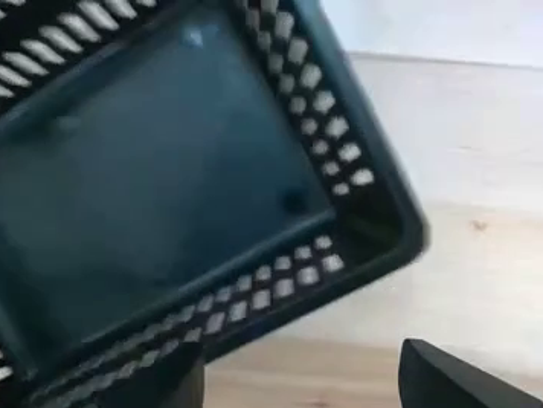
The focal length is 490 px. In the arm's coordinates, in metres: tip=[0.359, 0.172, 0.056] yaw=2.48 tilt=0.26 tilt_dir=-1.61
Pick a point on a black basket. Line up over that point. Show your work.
Black basket: at (116, 200)
Going straight down, the gripper lands at: (318, 302)
Offset right in the image ≈ -0.070 m
Offset up in the image ≈ 0.035 m
Image right, in the arm's axes = (cos(yaw), sin(yaw)) = (cos(2.48), sin(2.48)) = (-0.789, 0.614)
Image up, in the arm's axes = (-sin(yaw), cos(yaw)) = (-0.614, -0.789)
Move = offset right · image right + offset up · image up = -0.070 · (-0.789, 0.614) + 0.035 · (-0.614, -0.789) = (0.034, -0.071) m
Goal = tip + move = (0.359, 0.172) + (0.034, -0.071) = (0.393, 0.101) m
Length of the move = √(0.034² + (-0.071)²) = 0.079 m
Lined up to begin with (within 0.02 m)? 0.079 ≥ 0.02, so no
